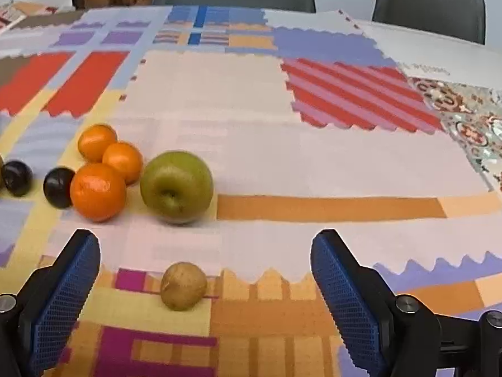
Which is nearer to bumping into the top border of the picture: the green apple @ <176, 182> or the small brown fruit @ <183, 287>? the green apple
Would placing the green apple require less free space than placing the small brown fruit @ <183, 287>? no
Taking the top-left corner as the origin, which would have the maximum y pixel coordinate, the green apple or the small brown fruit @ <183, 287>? the small brown fruit
